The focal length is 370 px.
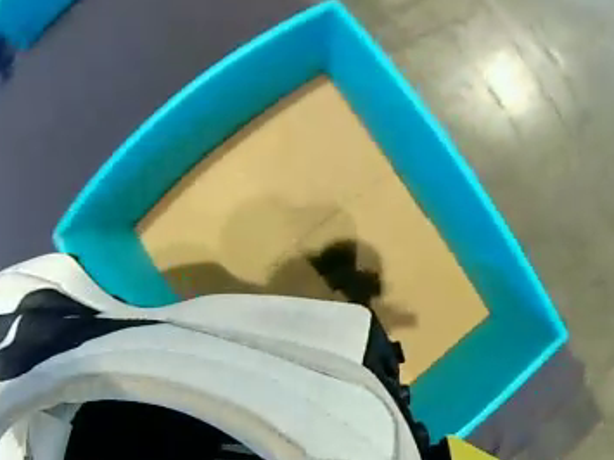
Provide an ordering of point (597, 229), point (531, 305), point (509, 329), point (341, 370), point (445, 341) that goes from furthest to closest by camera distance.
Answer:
point (597, 229) → point (445, 341) → point (509, 329) → point (531, 305) → point (341, 370)

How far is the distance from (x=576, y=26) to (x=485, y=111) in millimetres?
814

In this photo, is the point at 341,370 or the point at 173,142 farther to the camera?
the point at 173,142

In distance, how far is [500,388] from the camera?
0.869 ft

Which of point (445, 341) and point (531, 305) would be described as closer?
point (531, 305)

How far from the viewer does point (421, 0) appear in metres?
1.21

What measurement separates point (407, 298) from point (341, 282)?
0.08m

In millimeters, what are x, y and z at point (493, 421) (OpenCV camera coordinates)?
(243, 256, 392)

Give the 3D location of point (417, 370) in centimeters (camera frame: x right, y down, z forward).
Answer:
(12.7, 16.6, 39.1)

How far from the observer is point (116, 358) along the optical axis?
0.257 feet

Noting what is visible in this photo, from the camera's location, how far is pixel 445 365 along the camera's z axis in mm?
369

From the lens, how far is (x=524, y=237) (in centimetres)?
117.4

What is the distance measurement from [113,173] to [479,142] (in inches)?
48.14

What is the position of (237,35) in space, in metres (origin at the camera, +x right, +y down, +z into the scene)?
(-0.101, -0.241, 0.405)

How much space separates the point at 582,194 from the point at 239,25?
1419 millimetres

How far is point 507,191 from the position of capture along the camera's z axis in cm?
118.0

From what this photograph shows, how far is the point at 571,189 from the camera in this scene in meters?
1.18

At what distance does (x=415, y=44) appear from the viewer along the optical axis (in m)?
1.20

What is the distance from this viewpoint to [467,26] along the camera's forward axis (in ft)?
3.95

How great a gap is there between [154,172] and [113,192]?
0.05 m

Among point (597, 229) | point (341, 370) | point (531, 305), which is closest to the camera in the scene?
point (341, 370)

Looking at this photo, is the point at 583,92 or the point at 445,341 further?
the point at 583,92

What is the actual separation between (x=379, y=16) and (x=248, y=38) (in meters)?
1.03
